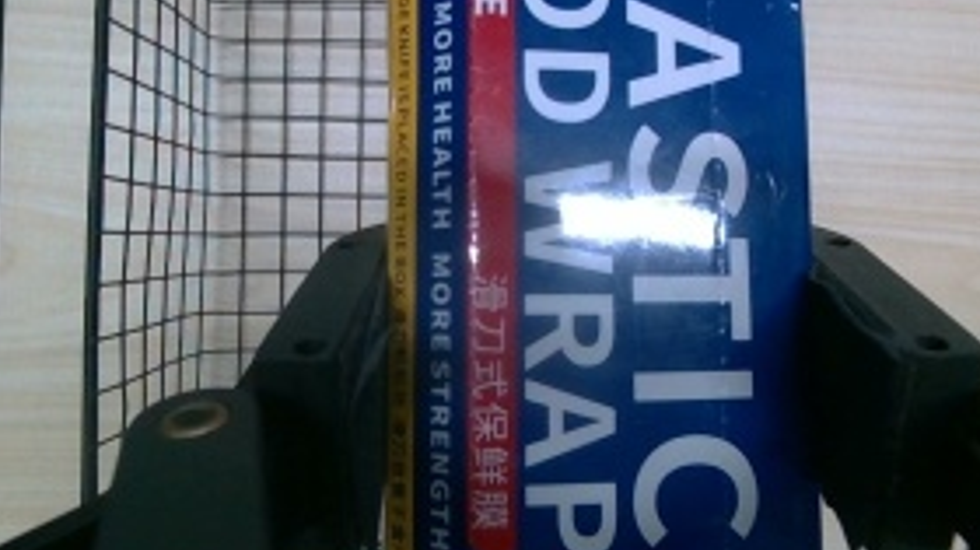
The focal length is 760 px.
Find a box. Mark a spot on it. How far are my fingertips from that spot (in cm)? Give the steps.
Where the fingertips would meet: pixel (579, 282), depth ~ 11.4 cm
Box: pixel (603, 499), depth ~ 8.0 cm
Forward = object depth - fingertip depth = 8.0 - 11.4 = -3.4 cm
Right of the fingertips ~ 0.0 cm
Down from the fingertips ~ 2.1 cm
Total distance = sqrt(forward**2 + right**2 + down**2) = sqrt((-3.4)**2 + 0.0**2 + 2.1**2) = 4.0 cm
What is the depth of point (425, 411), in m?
0.082
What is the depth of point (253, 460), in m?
0.061
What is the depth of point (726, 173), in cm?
8.7
